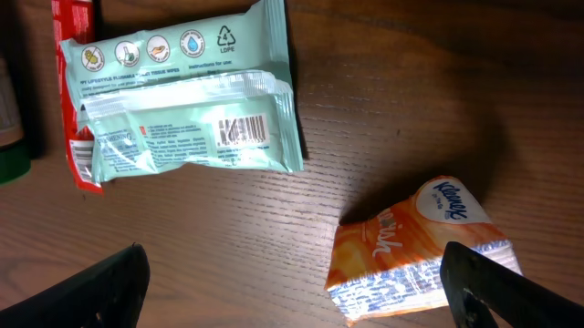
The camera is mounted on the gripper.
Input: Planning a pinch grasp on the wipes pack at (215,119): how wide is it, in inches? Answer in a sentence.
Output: To grasp the wipes pack at (215,119), the gripper must open about 1.7 inches.
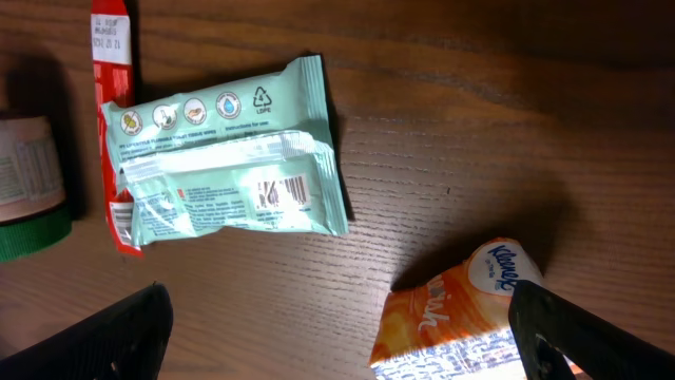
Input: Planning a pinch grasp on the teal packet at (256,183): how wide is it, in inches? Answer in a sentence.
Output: To grasp the teal packet at (256,183), the gripper must open about 1.7 inches.
